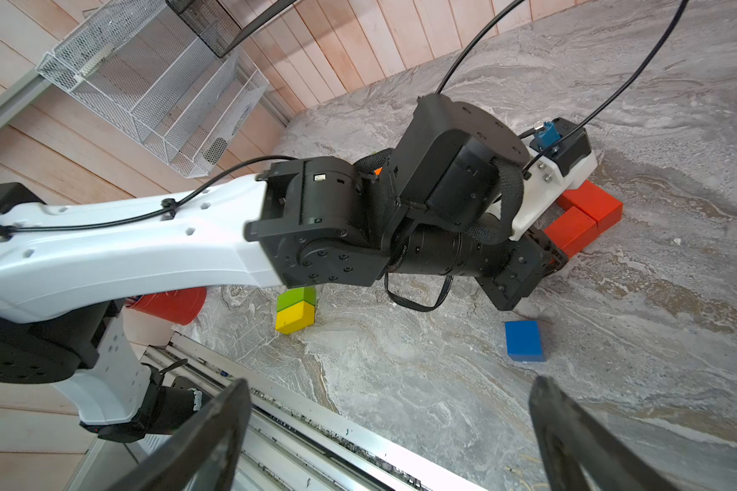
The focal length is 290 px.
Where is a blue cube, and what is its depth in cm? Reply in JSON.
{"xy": [523, 337], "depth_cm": 27.8}
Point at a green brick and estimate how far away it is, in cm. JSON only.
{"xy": [307, 296], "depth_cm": 47.1}
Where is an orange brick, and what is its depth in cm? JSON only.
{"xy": [574, 231], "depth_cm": 30.3}
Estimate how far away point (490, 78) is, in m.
0.544
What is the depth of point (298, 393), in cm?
41.0
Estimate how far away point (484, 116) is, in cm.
19.2
